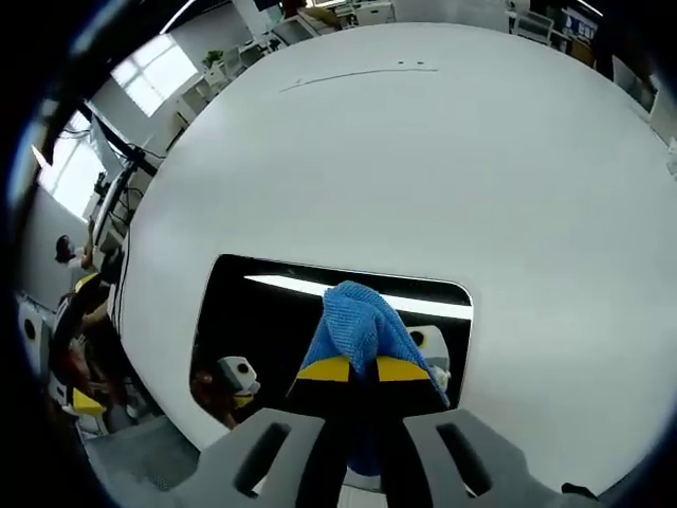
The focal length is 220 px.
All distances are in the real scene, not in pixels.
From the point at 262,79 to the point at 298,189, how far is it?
1.517 feet

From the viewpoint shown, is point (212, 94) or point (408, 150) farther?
point (212, 94)

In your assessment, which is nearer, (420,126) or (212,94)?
(420,126)

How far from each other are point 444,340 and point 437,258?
5.4cm

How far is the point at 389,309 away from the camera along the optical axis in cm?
10.2

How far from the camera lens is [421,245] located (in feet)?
0.49

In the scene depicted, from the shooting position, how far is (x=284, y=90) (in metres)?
0.32

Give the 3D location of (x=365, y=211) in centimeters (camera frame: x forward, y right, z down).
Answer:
(17.1, 1.2, -3.6)

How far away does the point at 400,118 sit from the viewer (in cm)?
20.5

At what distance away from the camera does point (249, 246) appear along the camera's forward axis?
189 mm

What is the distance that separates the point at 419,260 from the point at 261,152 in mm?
229

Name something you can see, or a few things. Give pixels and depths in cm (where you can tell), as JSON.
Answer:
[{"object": "white table", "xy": [423, 159], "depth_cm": 17.7}, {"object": "dark rectangular mirror", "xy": [264, 323]}, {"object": "blue cleaning cloth", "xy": [358, 323], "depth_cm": 9.3}]

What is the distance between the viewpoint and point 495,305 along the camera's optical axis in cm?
12.0

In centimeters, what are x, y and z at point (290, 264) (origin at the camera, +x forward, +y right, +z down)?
(16.7, -4.6, 0.5)

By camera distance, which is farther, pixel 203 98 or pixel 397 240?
pixel 203 98

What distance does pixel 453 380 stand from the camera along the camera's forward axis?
10.8cm

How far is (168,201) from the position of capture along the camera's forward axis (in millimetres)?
288

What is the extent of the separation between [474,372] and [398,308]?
66 millimetres
